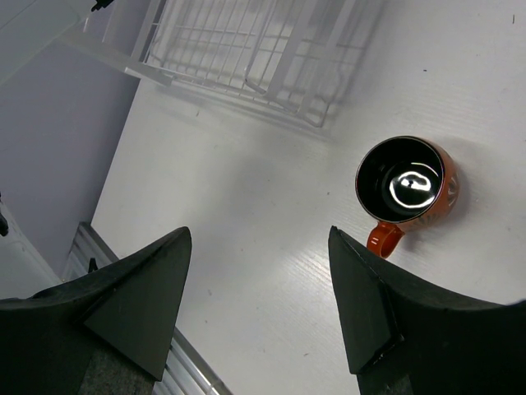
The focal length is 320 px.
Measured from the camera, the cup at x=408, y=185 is 30 cm away.
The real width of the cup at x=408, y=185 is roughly 8 cm.
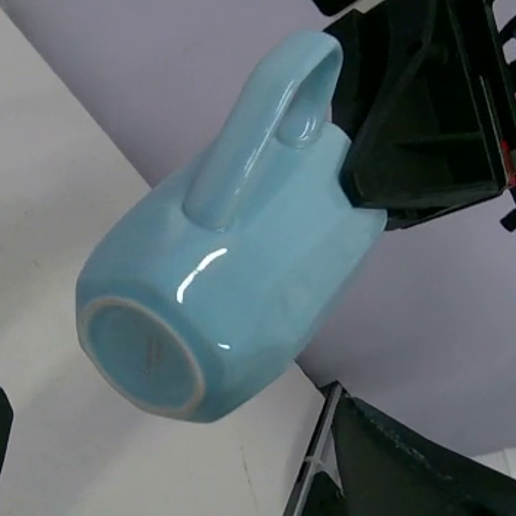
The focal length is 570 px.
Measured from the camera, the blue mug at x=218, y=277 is 16 cm away.
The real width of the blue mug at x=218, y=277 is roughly 7 cm.
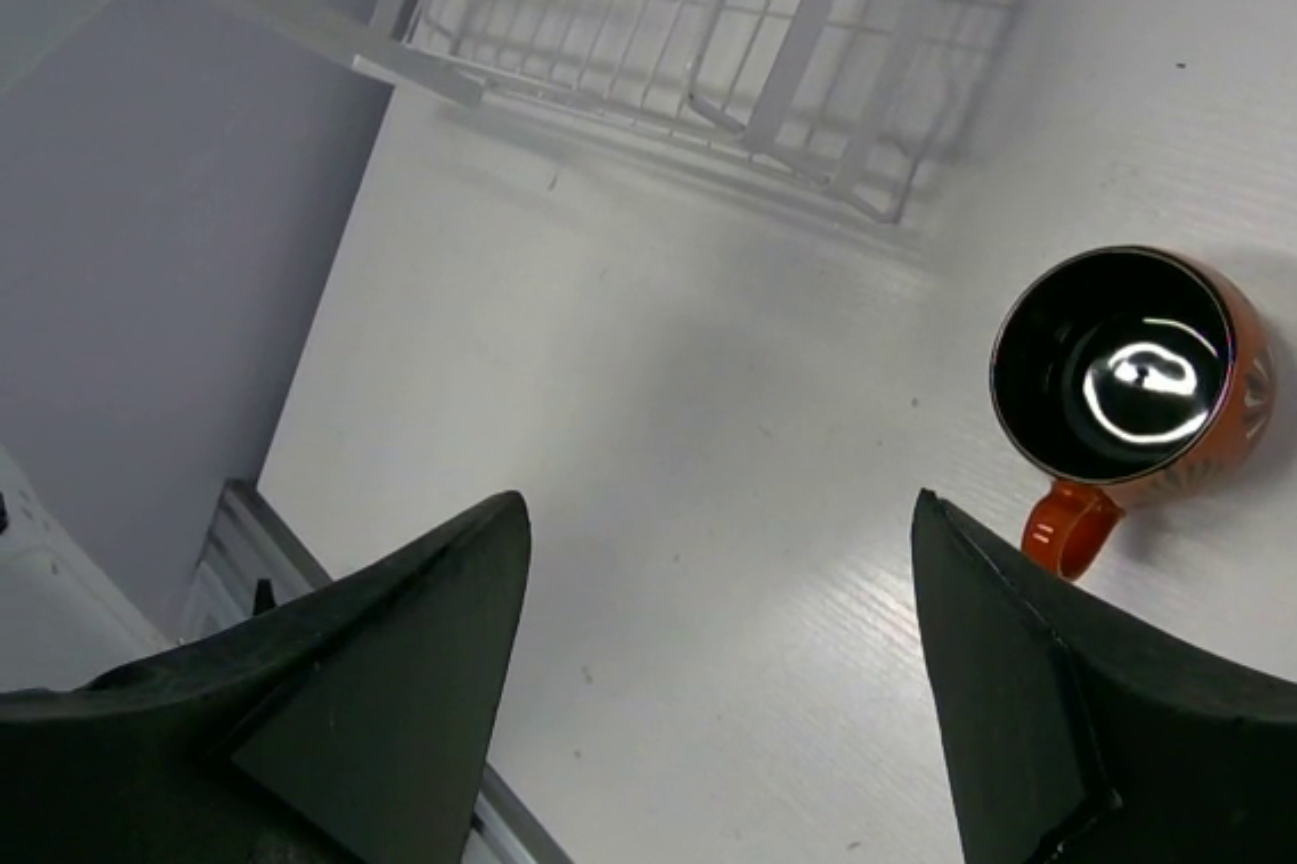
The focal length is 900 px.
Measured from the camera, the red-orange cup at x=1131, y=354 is 30 cm away.
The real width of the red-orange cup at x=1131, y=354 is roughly 8 cm.
